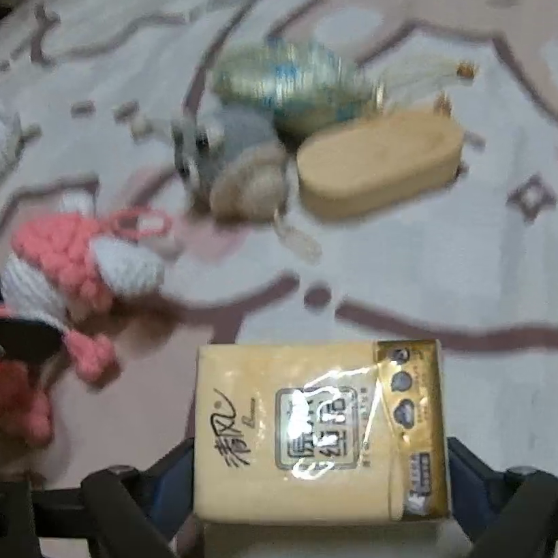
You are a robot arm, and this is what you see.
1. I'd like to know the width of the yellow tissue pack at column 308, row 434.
The yellow tissue pack at column 308, row 434: about 0.063 m.
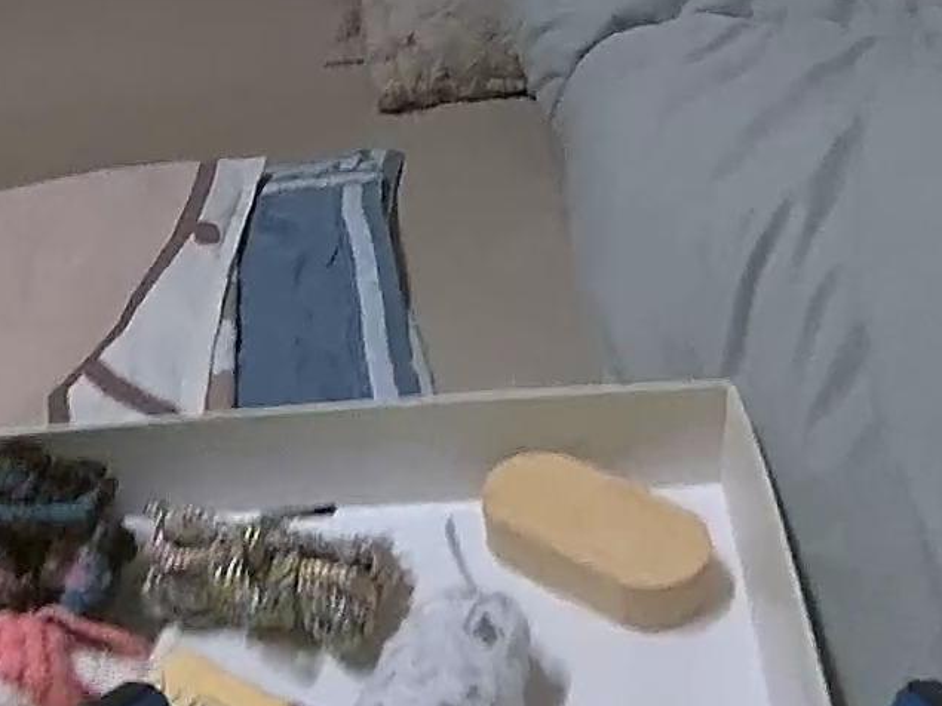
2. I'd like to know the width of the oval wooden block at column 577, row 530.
The oval wooden block at column 577, row 530: about 0.048 m.
